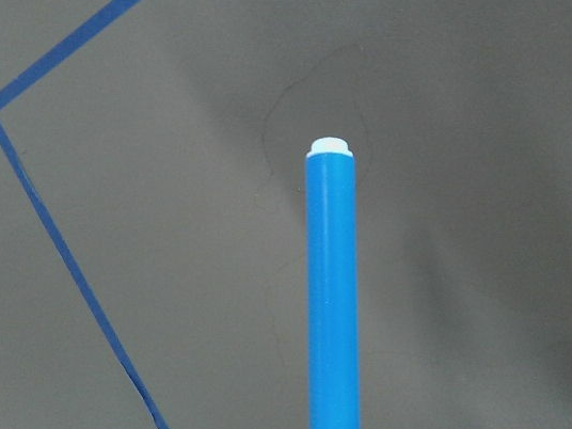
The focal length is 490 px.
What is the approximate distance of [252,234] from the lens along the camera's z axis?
306 mm

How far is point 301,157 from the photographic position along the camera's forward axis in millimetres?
284

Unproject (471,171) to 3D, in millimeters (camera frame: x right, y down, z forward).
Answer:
(97, -23, 257)

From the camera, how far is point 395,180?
0.27 meters

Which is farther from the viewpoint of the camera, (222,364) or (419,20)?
(222,364)

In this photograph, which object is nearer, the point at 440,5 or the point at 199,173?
the point at 440,5

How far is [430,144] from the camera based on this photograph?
0.26 m

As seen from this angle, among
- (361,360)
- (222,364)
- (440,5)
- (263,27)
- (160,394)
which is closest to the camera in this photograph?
(440,5)

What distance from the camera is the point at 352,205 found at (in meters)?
0.15

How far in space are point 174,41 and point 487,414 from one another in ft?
0.94

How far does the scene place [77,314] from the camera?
14.41 inches

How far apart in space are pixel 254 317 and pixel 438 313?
114 millimetres

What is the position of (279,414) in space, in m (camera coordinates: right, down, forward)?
(-0.005, 0.134, 0.331)

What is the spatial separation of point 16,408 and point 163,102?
29.5cm

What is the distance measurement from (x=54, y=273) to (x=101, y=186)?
84 mm

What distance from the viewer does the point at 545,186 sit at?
248 mm

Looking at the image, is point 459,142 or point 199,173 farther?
point 199,173

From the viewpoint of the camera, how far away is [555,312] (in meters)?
0.26

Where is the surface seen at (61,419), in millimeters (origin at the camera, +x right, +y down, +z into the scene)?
(-180, 165, 398)

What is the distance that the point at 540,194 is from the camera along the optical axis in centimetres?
25.0

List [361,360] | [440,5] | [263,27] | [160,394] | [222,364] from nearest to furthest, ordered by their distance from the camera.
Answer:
[440,5], [263,27], [361,360], [222,364], [160,394]

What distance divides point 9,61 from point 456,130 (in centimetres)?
29.0

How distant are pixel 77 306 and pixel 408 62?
28.4 cm
